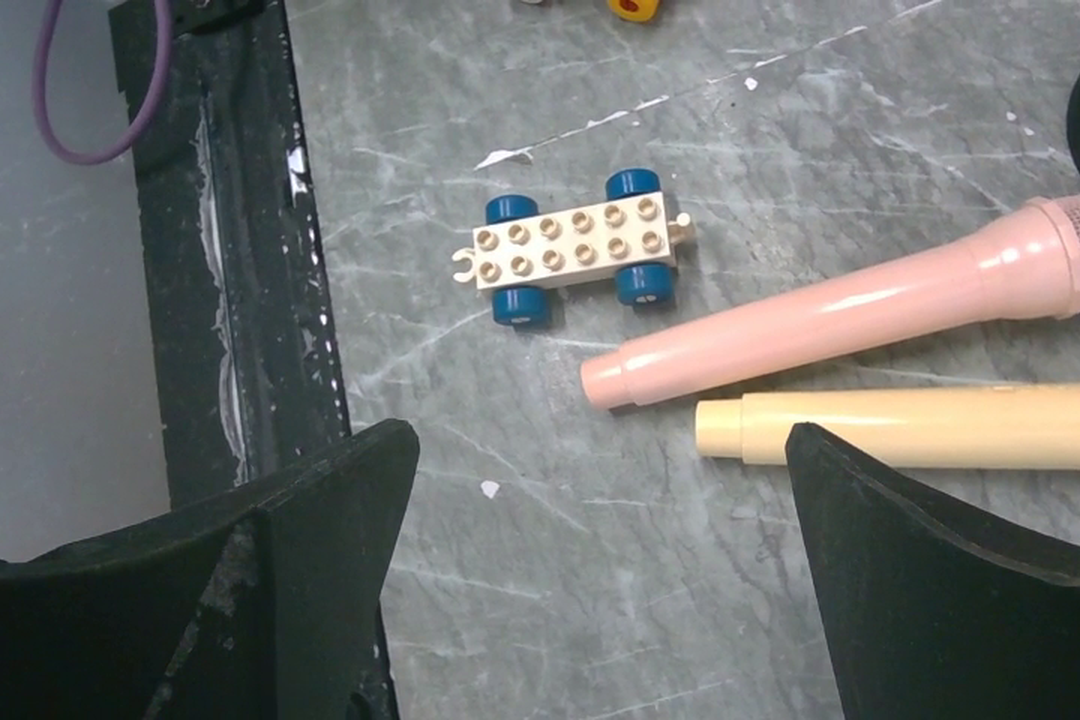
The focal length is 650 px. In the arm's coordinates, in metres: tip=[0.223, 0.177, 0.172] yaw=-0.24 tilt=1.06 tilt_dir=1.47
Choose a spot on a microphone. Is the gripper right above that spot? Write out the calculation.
Microphone: pixel (1056, 255)
Spot straight below the gripper: (691, 454)
Gap right in the image ~ 0.146 m
Gap up in the image ~ 0.073 m
Image right, in the arm's axes = (cos(yaw), sin(yaw)) = (cos(-0.24), sin(-0.24)) = (0.971, -0.238)
Image up, in the arm's axes = (-sin(yaw), cos(yaw)) = (0.238, 0.971)
Move = gap right * image right + gap up * image up = 0.146 * (0.971, -0.238) + 0.073 * (0.238, 0.971) = (0.159, 0.036) m
Goal = tip + move = (0.223, 0.177) + (0.159, 0.036) = (0.382, 0.213) m
Distance to move = sqrt(0.159**2 + 0.036**2) = 0.163 m
Lined up (within 0.02 m)? 0.163 >= 0.02, so no
